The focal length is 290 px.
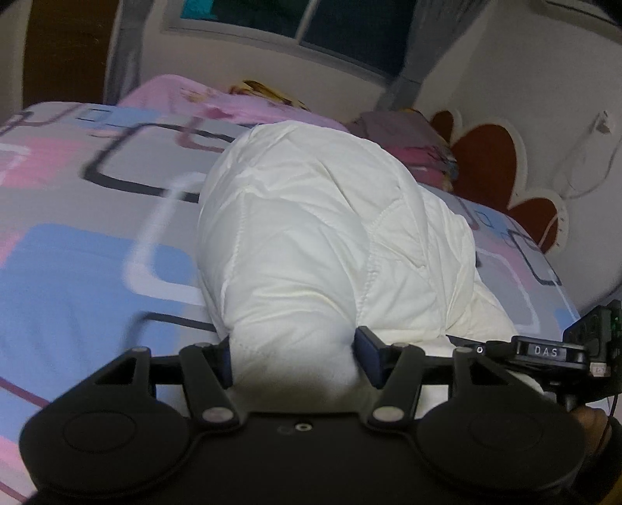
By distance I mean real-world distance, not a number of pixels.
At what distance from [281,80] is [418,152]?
3.221 ft

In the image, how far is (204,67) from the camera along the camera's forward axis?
142.5 centimetres

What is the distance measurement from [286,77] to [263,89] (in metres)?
0.31

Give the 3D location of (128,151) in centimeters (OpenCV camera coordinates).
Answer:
(-30.2, -19.2, 39.5)

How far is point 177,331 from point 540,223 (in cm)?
148.3

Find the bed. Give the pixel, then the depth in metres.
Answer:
(78, 253), 0.243 metres

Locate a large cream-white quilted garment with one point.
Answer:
[319,232]

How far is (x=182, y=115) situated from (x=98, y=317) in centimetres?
52.2

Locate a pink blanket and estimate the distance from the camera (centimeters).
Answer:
[218, 101], 71.1 centimeters

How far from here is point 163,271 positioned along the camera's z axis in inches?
10.78

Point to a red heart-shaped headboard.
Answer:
(490, 163)

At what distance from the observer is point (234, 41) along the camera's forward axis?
1.36m

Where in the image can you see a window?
(303,19)

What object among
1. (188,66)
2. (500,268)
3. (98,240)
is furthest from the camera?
(188,66)

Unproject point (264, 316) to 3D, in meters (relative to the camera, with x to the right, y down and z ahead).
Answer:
(-0.019, 0.024, 0.130)

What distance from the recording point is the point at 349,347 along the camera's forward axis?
0.14 metres

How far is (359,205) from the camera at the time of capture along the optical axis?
0.17 meters

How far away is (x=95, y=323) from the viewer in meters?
0.21

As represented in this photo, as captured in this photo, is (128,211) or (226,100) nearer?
(128,211)

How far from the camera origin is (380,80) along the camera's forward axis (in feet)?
5.55

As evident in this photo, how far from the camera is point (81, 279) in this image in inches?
8.97

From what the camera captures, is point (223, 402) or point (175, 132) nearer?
point (223, 402)
